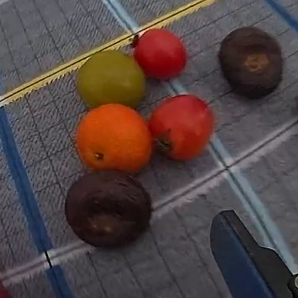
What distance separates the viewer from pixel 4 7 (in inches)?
9.69

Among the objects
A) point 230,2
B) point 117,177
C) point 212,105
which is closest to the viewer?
point 117,177

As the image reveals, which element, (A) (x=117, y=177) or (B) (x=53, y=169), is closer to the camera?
(A) (x=117, y=177)

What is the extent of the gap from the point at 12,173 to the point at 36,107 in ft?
0.148

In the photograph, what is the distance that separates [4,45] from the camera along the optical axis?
227 mm

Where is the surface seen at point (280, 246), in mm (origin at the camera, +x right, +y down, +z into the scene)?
(68, 50, 156)

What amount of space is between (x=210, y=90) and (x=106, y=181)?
0.088 metres

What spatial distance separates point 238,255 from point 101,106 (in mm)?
98

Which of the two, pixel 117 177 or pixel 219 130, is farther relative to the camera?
pixel 219 130

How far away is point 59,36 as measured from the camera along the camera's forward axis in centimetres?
22.5

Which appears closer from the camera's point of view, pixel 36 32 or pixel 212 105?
pixel 212 105

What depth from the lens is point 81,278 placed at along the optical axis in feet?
0.517

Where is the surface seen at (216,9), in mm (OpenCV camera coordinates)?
(51, -98, 222)

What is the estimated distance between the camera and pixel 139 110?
19.3cm

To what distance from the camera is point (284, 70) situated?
7.75 inches

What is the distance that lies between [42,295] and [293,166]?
148mm

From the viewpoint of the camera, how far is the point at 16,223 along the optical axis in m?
0.171

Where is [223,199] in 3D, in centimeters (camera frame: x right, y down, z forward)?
(3.9, 2.6, 16.9)

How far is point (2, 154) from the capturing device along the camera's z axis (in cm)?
18.9

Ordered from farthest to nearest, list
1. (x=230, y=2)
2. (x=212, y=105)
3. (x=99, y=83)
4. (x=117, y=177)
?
(x=230, y=2) → (x=212, y=105) → (x=99, y=83) → (x=117, y=177)

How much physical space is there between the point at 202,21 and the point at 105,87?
95mm

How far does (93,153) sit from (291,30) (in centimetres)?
16.1

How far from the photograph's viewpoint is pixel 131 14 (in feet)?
0.742
